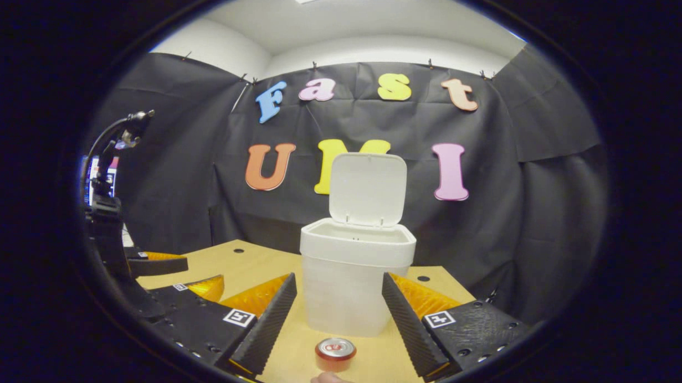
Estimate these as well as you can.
Which has the larger distance to the camera, pixel (395, 164) or pixel (268, 182)?
pixel (268, 182)
Which has the larger distance to the camera, pixel (386, 120) or pixel (461, 141)?
pixel (386, 120)
Which has the larger distance to the camera, pixel (243, 117) or pixel (421, 118)?
pixel (243, 117)
Measure the straight-line distance from pixel (421, 118) to pixel (386, 120). Report lengths in cm. Number only.
18.3
does pixel (204, 128) sit further than 40 cm away from the lens
Yes.
Give the 3D distance separating pixel (268, 182) and pixel (461, 141). Report lengths in cm. Number only.
100.5
Work out how far pixel (243, 117) is from pixel (204, 128). Report lengths in cm. Number only.
28.8
